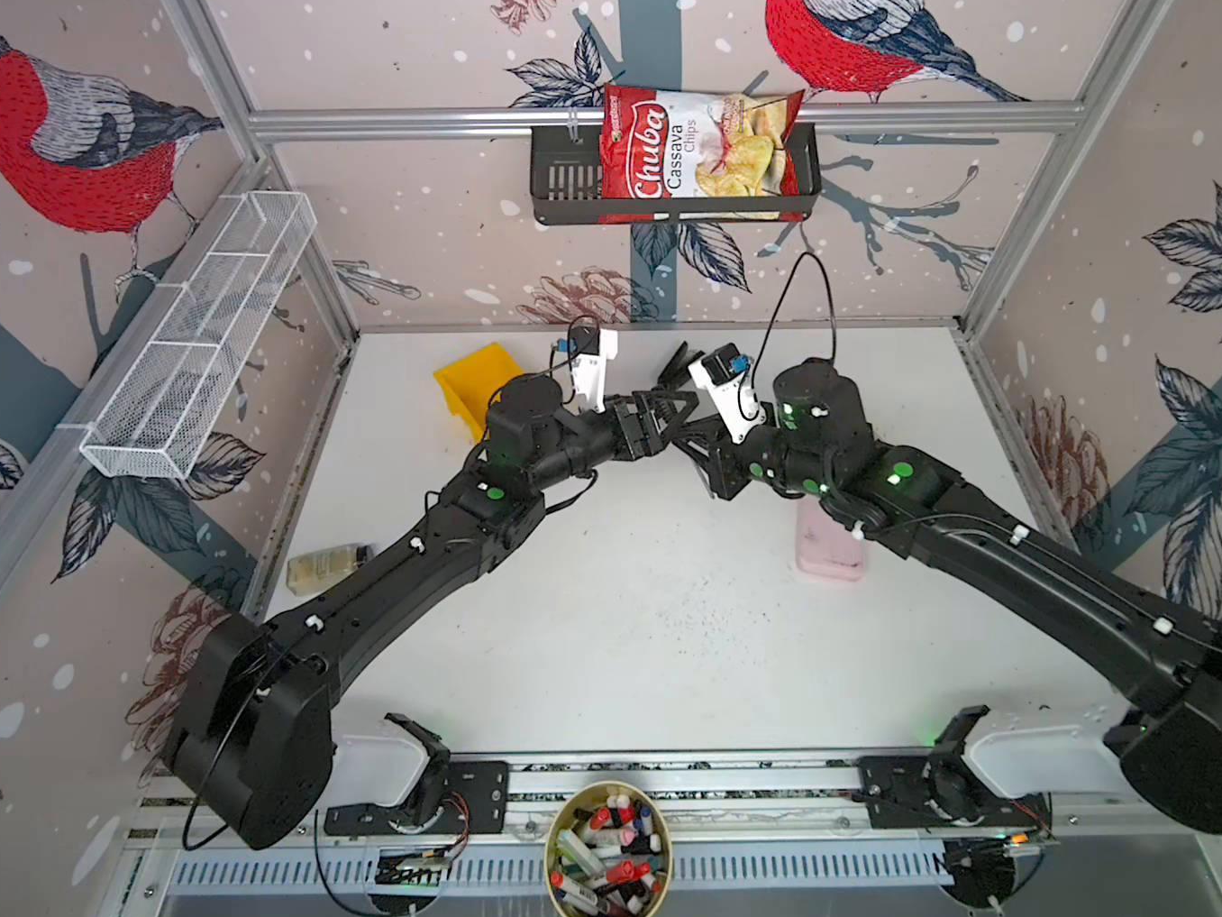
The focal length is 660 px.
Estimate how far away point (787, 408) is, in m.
0.568
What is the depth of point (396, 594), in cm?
49.2
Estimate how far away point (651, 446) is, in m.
0.658
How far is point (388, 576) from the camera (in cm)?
50.1
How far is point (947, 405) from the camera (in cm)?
111.7
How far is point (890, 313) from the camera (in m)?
1.262
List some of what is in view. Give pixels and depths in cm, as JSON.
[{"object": "red cassava chips bag", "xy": [667, 154], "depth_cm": 89.7}]
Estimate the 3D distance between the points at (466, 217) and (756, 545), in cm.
69.7
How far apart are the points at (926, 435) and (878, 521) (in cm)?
61.6
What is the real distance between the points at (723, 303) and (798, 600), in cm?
56.8
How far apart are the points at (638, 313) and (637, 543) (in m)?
0.474
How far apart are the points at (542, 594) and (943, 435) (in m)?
0.690
